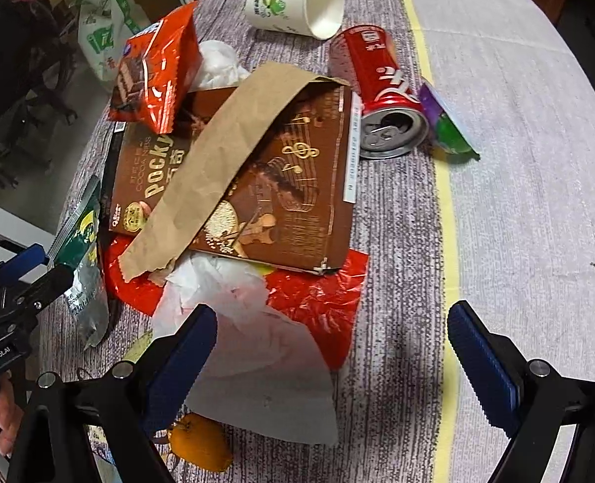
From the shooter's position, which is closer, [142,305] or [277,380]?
[277,380]

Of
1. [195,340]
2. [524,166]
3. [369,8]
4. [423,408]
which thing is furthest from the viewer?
[369,8]

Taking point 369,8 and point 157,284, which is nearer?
point 157,284

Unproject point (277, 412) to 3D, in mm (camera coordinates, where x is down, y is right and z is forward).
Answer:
(106, -15, 167)

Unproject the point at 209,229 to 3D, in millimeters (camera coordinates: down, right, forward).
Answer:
(-6, -50, 170)

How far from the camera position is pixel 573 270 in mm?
148

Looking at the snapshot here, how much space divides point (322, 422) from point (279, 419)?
27 millimetres

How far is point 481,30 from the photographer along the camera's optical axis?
0.226 m

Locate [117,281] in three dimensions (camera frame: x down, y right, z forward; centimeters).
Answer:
(3.2, -13.7, 20.0)

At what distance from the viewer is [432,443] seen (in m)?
0.144

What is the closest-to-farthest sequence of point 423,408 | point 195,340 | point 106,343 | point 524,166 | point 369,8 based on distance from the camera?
point 195,340 → point 423,408 → point 524,166 → point 106,343 → point 369,8

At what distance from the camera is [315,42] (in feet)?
0.841

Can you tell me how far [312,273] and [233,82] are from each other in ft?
0.452

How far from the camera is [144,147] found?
0.184 metres

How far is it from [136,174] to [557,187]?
30.9 cm

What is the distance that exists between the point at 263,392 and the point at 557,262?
21.3 centimetres

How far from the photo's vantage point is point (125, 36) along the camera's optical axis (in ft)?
2.375

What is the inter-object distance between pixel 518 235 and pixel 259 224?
0.553 feet

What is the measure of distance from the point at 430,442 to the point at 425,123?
203 mm

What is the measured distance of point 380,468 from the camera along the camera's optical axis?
146 millimetres

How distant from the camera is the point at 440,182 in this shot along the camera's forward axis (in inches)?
7.54

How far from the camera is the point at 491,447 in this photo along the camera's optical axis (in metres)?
0.131

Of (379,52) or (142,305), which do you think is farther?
(142,305)
